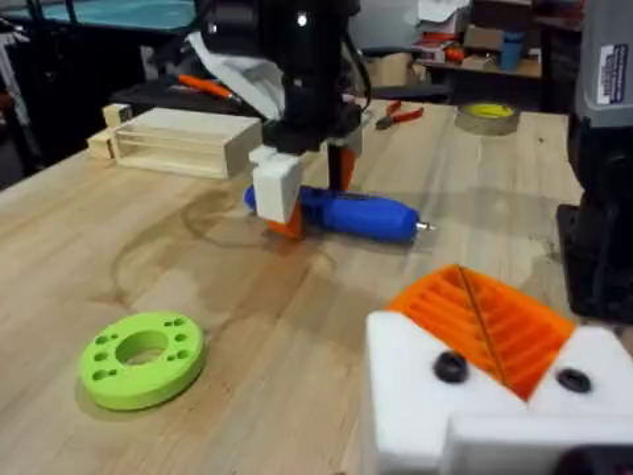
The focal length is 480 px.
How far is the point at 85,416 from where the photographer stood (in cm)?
34.4

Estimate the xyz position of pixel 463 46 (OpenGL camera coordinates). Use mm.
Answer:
(618, 800, -1991)

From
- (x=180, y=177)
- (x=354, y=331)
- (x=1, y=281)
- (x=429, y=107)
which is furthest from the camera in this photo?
(x=429, y=107)

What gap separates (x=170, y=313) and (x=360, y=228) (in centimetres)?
21.1

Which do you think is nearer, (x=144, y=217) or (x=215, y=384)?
(x=215, y=384)

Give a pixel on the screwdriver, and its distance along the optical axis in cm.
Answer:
[355, 214], 50.7 cm

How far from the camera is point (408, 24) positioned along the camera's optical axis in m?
1.95

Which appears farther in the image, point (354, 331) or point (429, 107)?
point (429, 107)

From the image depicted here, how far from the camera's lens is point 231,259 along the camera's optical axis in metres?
0.50

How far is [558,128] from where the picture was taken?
0.80m

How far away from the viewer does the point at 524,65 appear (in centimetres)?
188.1

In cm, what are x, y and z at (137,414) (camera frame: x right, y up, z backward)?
(-12.4, -12.4, -34.2)

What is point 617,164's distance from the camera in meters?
0.38

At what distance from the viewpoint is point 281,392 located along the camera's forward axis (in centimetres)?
35.3

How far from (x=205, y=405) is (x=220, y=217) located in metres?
0.28

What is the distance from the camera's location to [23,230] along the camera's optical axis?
569 millimetres

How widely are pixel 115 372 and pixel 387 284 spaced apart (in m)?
0.24

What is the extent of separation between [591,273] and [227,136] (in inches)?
18.72
